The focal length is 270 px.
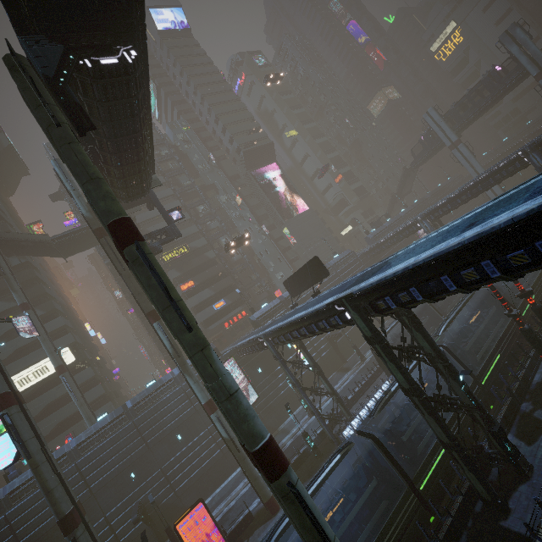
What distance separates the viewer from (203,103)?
63594mm

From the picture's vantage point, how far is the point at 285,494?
840 cm

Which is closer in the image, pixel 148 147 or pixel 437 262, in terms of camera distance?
pixel 437 262

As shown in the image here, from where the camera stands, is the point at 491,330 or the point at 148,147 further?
the point at 491,330

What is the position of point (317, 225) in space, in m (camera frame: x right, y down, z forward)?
(10.91, -10.71, 64.06)

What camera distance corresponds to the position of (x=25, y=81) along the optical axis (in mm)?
10195

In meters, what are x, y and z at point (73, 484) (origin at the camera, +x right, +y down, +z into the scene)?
(-19.84, 21.45, 27.19)

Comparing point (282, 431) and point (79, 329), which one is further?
point (79, 329)

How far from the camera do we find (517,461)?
511 inches

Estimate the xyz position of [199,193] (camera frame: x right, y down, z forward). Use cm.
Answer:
(-1487, -1610, 5631)

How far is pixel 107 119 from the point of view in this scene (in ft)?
52.0

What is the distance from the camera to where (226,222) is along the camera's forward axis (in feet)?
191

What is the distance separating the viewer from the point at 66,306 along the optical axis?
50.2 meters

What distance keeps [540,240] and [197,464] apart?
36.9 metres

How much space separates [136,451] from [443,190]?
80.0 m

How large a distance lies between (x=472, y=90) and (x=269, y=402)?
61.4m

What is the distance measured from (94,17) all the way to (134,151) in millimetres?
7308

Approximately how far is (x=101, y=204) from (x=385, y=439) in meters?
19.1

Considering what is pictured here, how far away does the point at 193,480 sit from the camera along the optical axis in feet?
100

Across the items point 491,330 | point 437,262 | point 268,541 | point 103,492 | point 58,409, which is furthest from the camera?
point 58,409

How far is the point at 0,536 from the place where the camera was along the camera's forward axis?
2447cm

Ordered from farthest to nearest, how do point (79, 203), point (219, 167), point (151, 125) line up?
point (219, 167), point (79, 203), point (151, 125)

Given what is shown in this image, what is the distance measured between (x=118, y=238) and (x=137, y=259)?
102 centimetres
